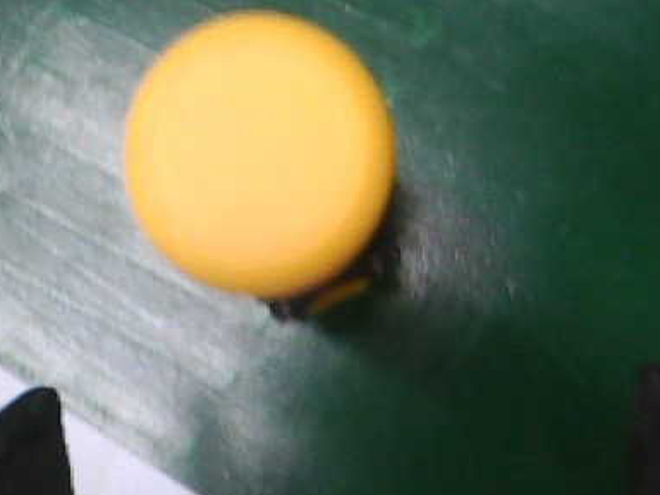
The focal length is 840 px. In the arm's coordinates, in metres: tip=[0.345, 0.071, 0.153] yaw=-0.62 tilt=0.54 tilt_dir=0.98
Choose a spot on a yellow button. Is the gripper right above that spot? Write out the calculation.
Yellow button: at (260, 145)
Spot straight below the gripper: (365, 418)
Gap right in the picture ≈ -0.013 m
Gap up in the picture ≈ 0.041 m
Picture right, in the arm's axes = (cos(yaw), sin(yaw)) = (cos(-0.62), sin(-0.62)) = (0.814, -0.581)
Picture up, in the arm's axes = (-sin(yaw), cos(yaw)) = (0.581, 0.814)
Move = gap right * picture right + gap up * picture up = -0.013 * (0.814, -0.581) + 0.041 * (0.581, 0.814) = (0.013, 0.041) m
New position = tip + move = (0.345, 0.071) + (0.013, 0.041) = (0.358, 0.112) m
Length of the move = sqrt(0.013^2 + 0.041^2) = 0.043 m
Lined up (within 0.02 m)? 0.043 >= 0.02, so no
